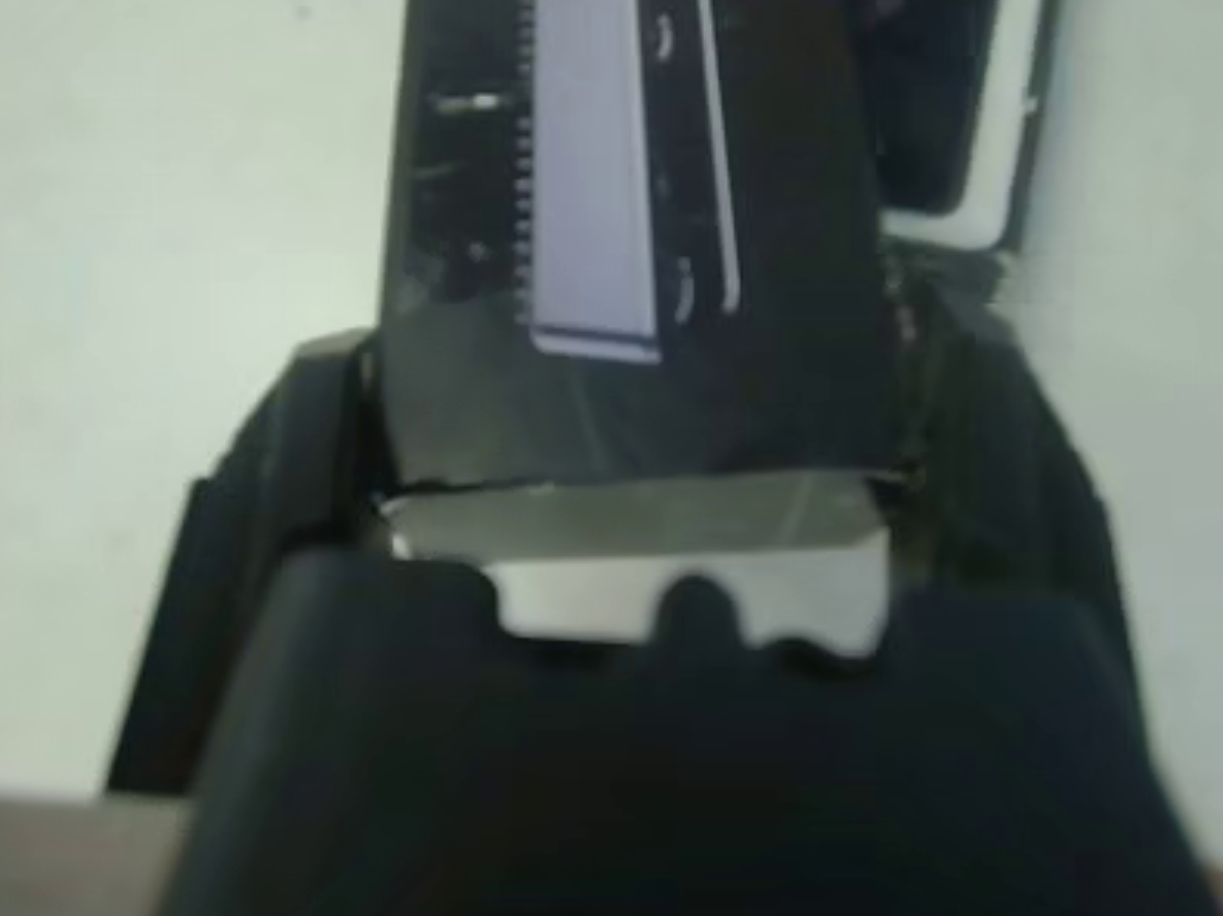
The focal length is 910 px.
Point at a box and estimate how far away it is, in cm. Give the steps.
Location: (633, 270)
Opposite edges: (397, 135), (858, 116)
Size in pixels = sqrt((858 - 397)^2 + (135 - 116)^2) = 461 px
True size: about 5.1 cm
Distance = focal length * true size / size in pixels = 910 * 5.1 / 461 = 10.1 cm
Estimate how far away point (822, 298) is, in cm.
9.2
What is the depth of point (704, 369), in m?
0.089
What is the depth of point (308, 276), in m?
0.181
